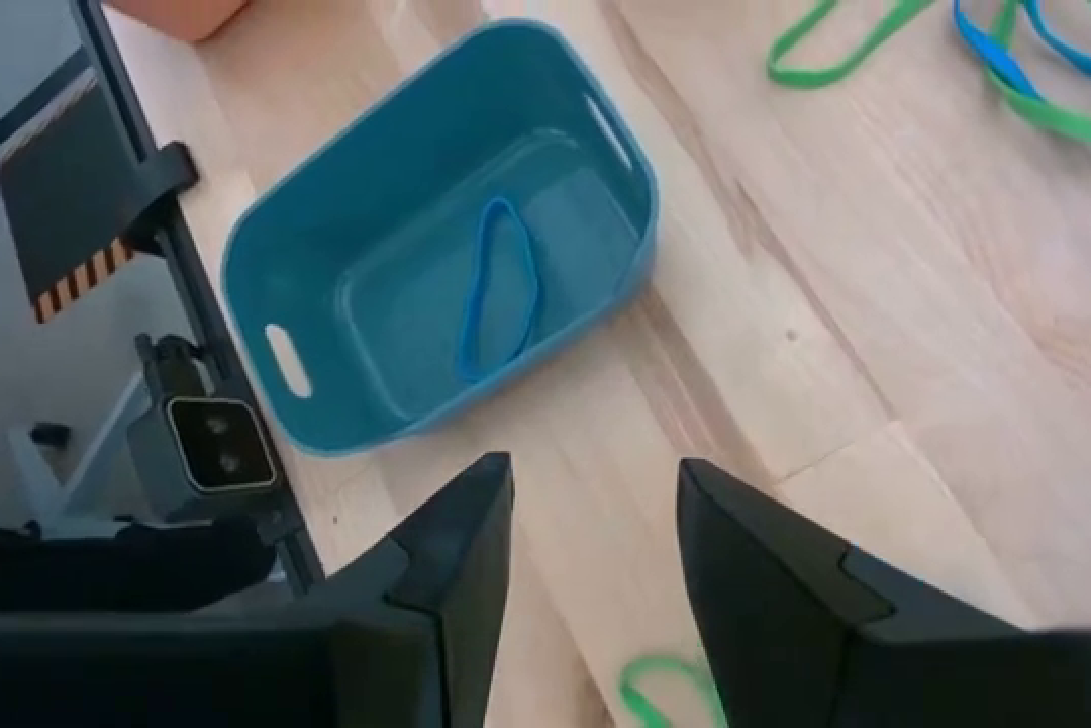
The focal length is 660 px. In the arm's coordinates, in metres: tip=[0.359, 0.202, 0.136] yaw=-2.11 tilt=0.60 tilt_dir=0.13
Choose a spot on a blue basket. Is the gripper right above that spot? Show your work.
Blue basket: pixel (324, 203)
Where the gripper would land: (716, 454)
Error right in the picture ≈ -0.142 m
Error up in the picture ≈ 0.097 m
Picture right, in the arm's axes = (cos(yaw), sin(yaw)) = (cos(-2.11), sin(-2.11)) = (-0.513, -0.858)
Picture up, in the arm's axes = (-sin(yaw), cos(yaw)) = (0.858, -0.513)
Move = error right * picture right + error up * picture up = -0.142 * (-0.513, -0.858) + 0.097 * (0.858, -0.513) = (0.156, 0.072) m
New position = tip + move = (0.359, 0.202) + (0.156, 0.072) = (0.515, 0.274) m
Length of the move = sqrt(0.156^2 + 0.072^2) = 0.172 m
Lined up (within 0.02 m)? 0.172 >= 0.02, so no
